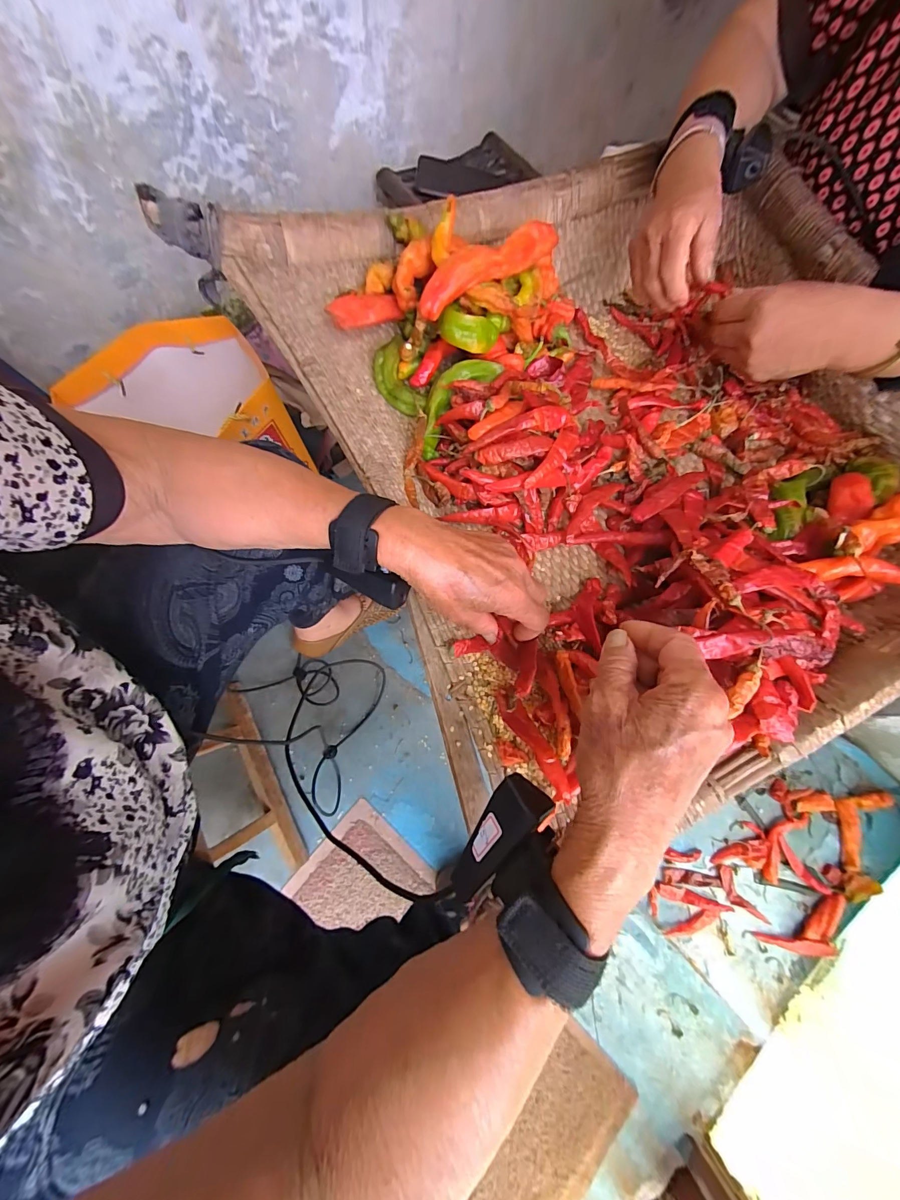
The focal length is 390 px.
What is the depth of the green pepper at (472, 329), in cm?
37.9
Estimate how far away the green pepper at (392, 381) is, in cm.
41.7
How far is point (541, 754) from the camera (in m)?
0.30
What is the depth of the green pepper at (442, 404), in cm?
40.0
